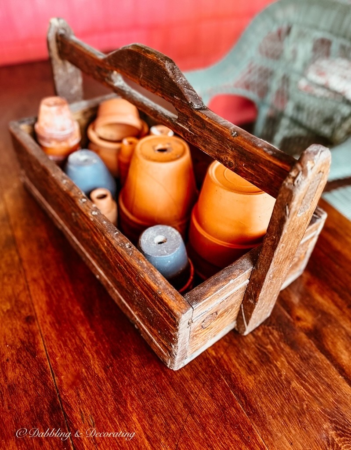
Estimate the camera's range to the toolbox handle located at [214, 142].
The toolbox handle located at [214, 142] appears at a camera distance of 58.5 cm.
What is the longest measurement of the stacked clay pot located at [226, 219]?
The overall length of the stacked clay pot located at [226, 219] works out to 13.7 cm.
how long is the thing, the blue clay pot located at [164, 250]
The estimate for the length of the blue clay pot located at [164, 250] is 7.0 cm.
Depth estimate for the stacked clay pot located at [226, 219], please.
The camera depth at the stacked clay pot located at [226, 219] is 64.5 cm.
